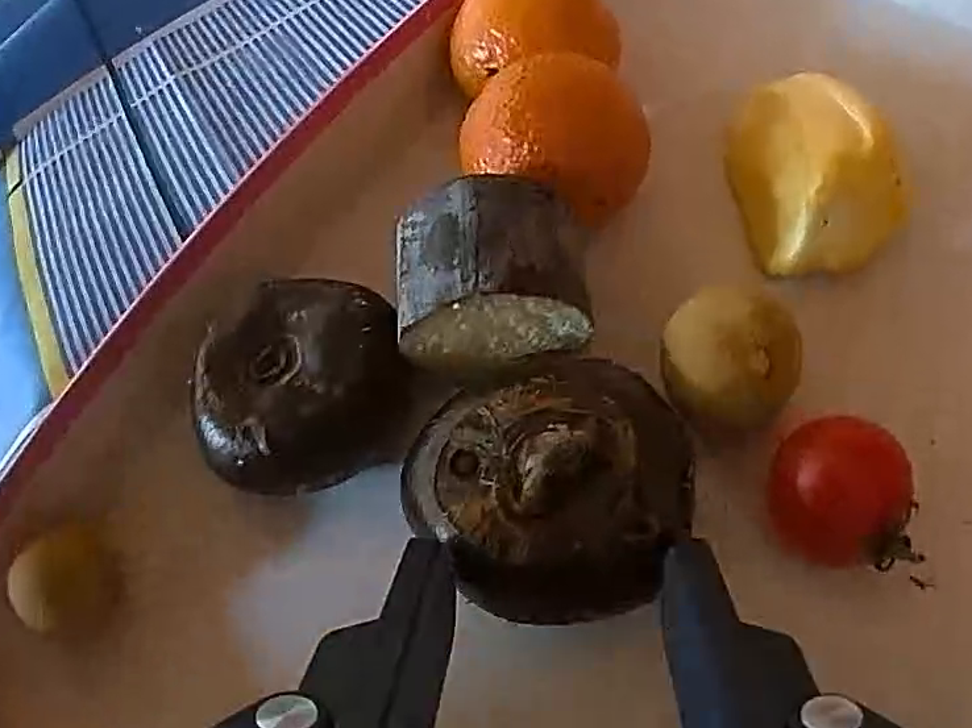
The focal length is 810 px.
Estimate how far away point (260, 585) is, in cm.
14.9
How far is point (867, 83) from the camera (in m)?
0.196
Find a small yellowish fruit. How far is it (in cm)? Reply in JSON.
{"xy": [62, 579], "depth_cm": 13.3}
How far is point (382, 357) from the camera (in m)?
0.147
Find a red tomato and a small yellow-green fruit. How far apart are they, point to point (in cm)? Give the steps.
Red tomato: pixel (840, 486), depth: about 12.3 cm
Small yellow-green fruit: pixel (732, 356), depth: about 13.6 cm
Difference in the image plane: about 2.6 cm
Depth difference = 13.6 - 12.3 = 1.3 cm
Straight-line distance = sqrt(difference in the image plane^2 + depth difference^2) = sqrt(2.6^2 + 1.3^2) = 2.9 cm
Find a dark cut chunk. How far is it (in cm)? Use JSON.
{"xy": [491, 277], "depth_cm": 13.6}
